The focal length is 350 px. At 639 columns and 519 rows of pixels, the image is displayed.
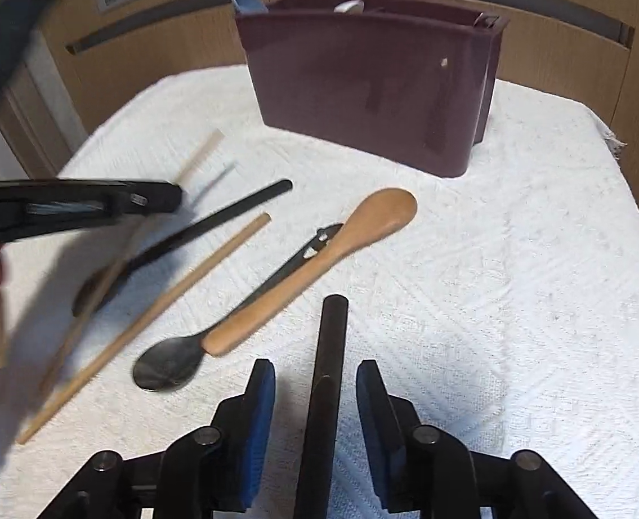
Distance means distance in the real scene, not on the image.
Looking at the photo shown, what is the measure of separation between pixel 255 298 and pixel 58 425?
13.3 centimetres

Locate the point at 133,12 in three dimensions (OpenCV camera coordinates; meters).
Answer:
(-0.280, -0.385, 0.373)

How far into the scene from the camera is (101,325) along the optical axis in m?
0.169

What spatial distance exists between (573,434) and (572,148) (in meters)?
0.242

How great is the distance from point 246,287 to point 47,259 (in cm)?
18.3

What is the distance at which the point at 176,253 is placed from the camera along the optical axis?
0.197m

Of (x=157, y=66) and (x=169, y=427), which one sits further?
(x=157, y=66)

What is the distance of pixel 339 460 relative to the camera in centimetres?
11.7

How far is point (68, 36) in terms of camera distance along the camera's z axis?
41.6 centimetres

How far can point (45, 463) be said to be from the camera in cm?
11.6

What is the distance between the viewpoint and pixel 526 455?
64 mm

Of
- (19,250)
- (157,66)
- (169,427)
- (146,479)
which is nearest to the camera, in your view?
(146,479)

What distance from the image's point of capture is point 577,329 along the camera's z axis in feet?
0.449

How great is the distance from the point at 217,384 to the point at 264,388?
0.052 meters

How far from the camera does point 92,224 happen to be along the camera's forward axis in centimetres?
13.5

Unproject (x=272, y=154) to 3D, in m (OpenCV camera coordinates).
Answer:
(-0.035, -0.079, 0.250)
